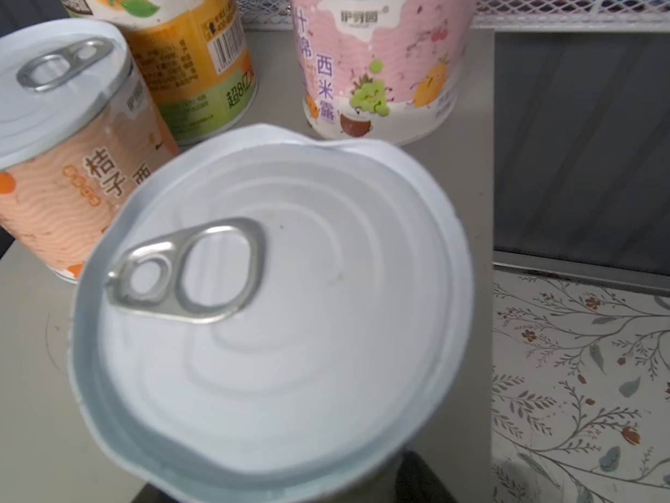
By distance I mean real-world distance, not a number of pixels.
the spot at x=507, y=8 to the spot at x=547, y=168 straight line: 27.4 cm
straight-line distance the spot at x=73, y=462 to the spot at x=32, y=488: 1.4 cm
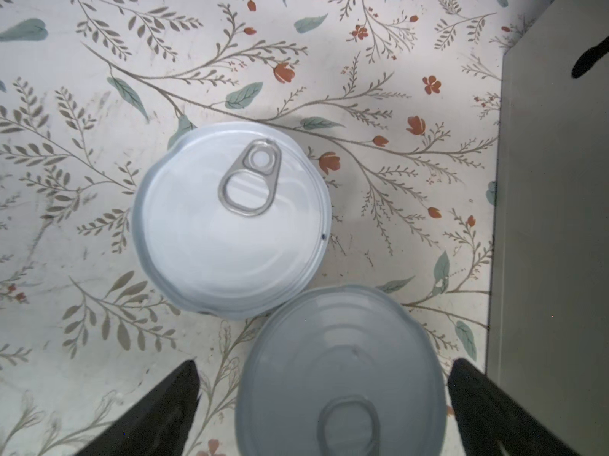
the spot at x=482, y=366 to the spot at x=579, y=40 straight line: 19.2 cm
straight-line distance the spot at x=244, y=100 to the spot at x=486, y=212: 18.9 cm
